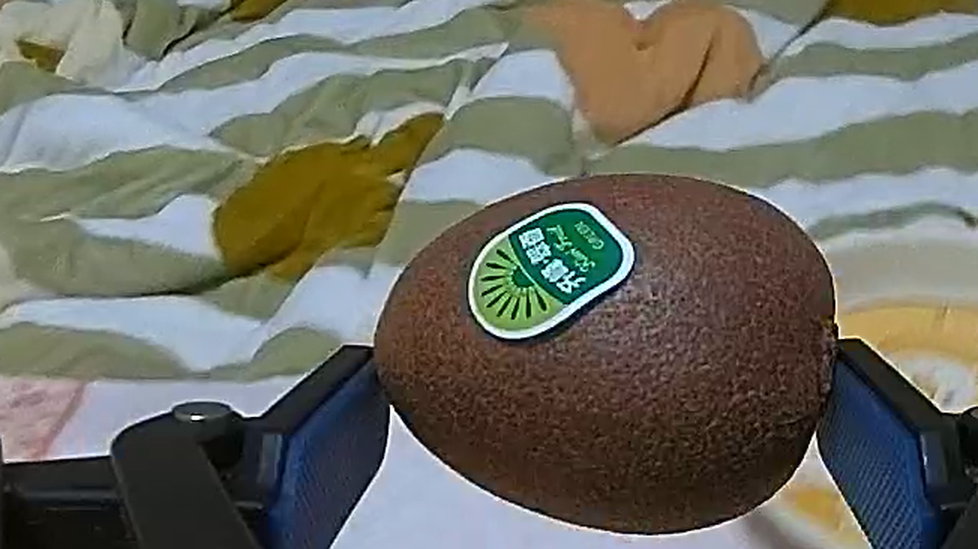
Question: The kiwi less wide than 100 millimetres? Answer yes or no.
Answer: yes

